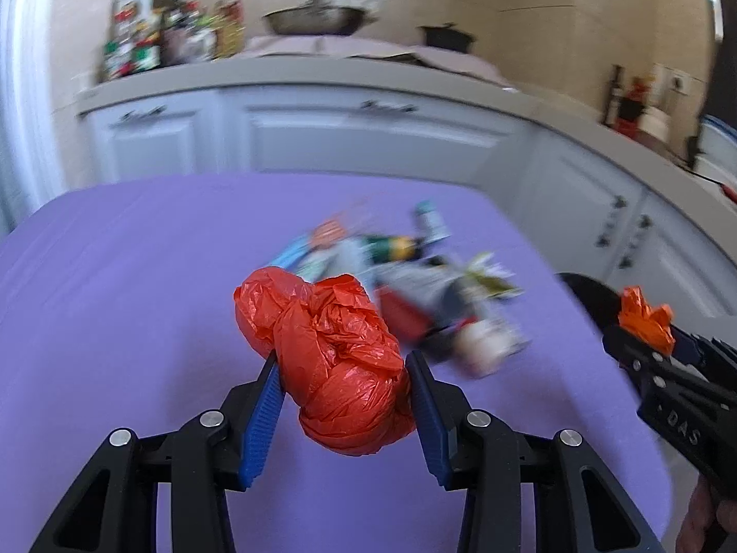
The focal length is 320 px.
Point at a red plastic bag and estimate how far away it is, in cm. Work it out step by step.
Position in the image: (339, 357)
Endpoints: (283, 383), (382, 320)
Size in pixels = √((382 − 283)² + (383 − 320)²) = 117 px
Physical size ≈ 4.1 cm
Depth = focal length × physical size / size in pixels = 320 × 4.1 / 117 = 11.2 cm
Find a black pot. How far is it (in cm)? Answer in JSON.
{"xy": [445, 37], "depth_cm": 73.0}
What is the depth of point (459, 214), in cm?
38.8
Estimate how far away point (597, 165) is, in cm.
49.5
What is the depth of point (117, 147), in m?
0.613
